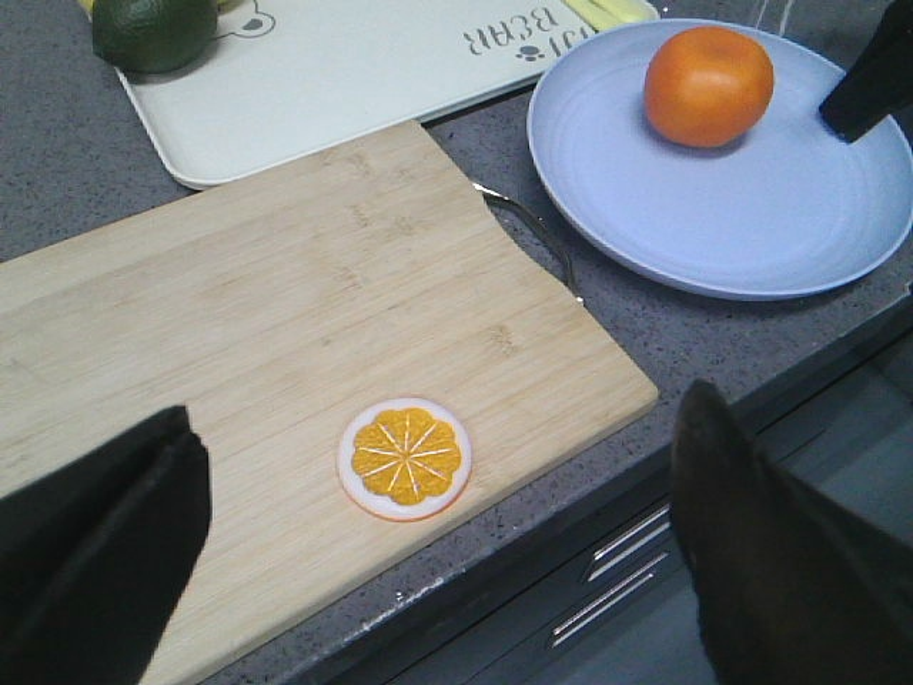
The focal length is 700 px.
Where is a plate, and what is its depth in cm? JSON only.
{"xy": [785, 213], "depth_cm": 42.3}
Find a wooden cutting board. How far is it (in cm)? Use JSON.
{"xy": [337, 281], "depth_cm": 36.7}
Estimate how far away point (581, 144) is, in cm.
45.0
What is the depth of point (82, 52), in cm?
51.3
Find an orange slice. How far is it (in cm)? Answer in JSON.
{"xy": [404, 464], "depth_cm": 30.3}
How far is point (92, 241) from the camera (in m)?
0.38
